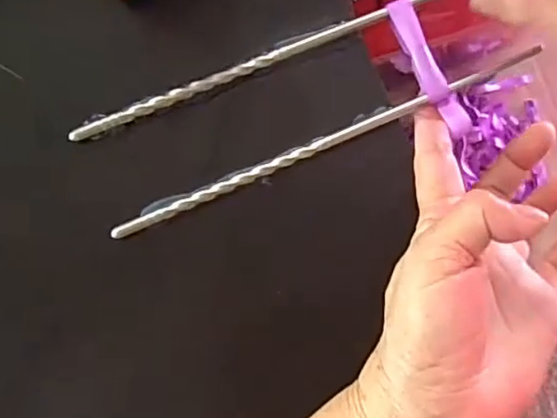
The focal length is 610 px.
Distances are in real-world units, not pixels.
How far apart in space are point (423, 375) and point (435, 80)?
0.463 ft

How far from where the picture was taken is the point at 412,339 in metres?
0.229

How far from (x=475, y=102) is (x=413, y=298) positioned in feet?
1.960

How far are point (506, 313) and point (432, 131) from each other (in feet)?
0.304

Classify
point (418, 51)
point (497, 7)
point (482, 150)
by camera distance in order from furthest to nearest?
point (482, 150), point (418, 51), point (497, 7)

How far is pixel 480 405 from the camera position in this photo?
0.229 meters

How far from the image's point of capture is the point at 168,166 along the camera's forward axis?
0.970ft

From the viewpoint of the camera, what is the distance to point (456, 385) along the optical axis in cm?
22.5

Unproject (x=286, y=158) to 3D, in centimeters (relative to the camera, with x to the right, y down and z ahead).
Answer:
(0.4, -2.4, 29.0)

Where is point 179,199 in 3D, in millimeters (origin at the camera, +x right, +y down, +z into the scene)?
(-45, -4, 291)

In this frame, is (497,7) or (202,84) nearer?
(497,7)

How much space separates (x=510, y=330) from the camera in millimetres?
249

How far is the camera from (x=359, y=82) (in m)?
0.299

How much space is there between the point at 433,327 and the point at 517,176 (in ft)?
0.358

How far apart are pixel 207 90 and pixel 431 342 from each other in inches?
6.17

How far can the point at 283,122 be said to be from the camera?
0.301 meters

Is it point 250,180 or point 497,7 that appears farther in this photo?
point 250,180

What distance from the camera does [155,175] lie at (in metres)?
0.295

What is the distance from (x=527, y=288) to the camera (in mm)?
264

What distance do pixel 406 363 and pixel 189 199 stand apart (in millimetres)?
125

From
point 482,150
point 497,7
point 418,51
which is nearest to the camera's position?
point 497,7

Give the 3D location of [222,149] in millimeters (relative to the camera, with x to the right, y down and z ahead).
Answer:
(-26, -29, 299)
